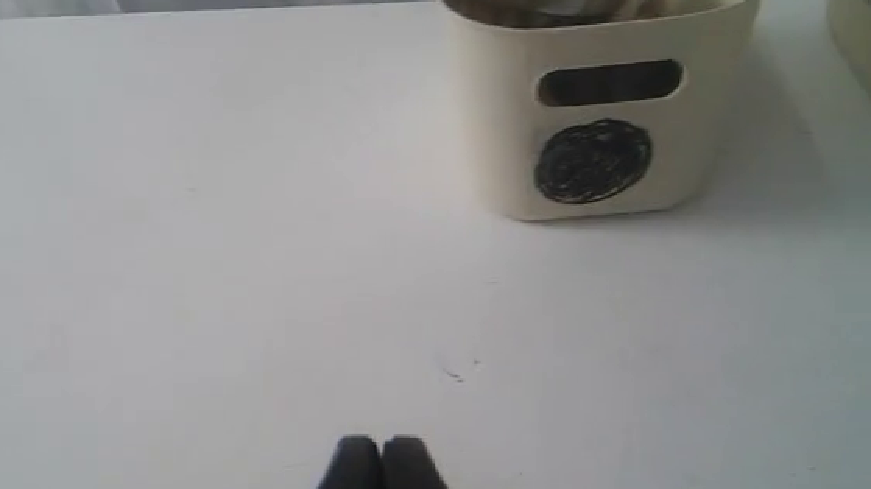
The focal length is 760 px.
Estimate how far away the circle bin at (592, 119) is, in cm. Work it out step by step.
Physical span ≈ 15.1 cm
Edge pixels: (457, 86), (733, 82)
Span in pixels = sqrt((733 - 457)^2 + (86 - 82)^2) = 276 px
Depth = focal length * physical span / span in pixels = 760 * 15.1 / 276 = 41.6 cm
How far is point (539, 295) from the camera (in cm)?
46.5
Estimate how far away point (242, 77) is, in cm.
69.3
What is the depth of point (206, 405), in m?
0.431
